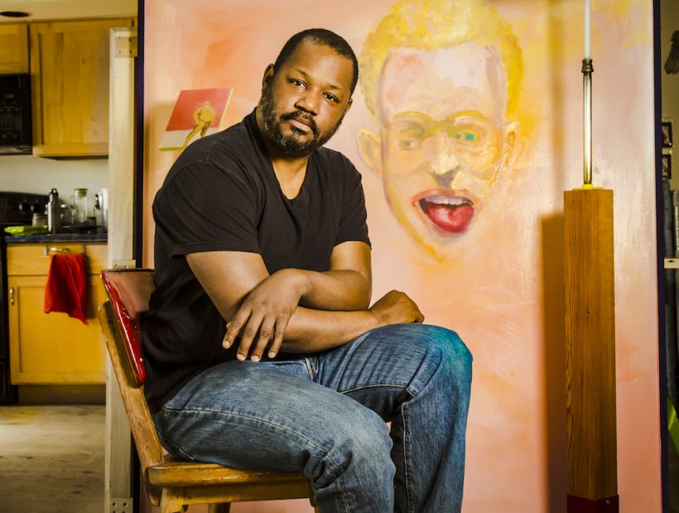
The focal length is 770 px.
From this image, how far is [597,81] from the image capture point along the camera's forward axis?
6.64ft

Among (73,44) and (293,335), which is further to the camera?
(73,44)

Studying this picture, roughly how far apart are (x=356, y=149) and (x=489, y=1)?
0.53 metres

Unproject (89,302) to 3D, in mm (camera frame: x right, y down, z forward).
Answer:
(-1393, 256, 4297)

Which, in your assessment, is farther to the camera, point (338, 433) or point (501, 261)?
point (501, 261)

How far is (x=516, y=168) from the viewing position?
80.9 inches

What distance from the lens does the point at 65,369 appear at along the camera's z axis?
4363 millimetres

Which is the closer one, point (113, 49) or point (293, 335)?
point (293, 335)

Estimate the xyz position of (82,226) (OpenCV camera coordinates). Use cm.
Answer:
(-151, -18, 454)

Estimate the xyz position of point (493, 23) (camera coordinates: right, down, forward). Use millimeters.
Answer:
(411, -620, 2055)

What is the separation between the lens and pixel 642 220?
79.7 inches

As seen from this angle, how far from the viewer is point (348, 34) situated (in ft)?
6.84

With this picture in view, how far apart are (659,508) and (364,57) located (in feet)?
4.66

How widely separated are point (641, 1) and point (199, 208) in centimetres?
139

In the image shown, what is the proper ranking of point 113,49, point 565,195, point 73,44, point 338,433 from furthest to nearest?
point 73,44 > point 113,49 > point 565,195 > point 338,433

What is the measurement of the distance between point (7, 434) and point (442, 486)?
2938 mm

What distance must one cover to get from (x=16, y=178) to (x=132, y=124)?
3.26 metres

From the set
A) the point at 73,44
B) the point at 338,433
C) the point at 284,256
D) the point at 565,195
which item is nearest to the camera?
the point at 338,433

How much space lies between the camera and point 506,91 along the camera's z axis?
2051 mm

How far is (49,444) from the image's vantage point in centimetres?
336

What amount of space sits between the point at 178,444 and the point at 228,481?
0.34 ft

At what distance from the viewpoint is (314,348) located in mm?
1327

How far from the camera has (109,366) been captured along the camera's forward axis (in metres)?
2.25
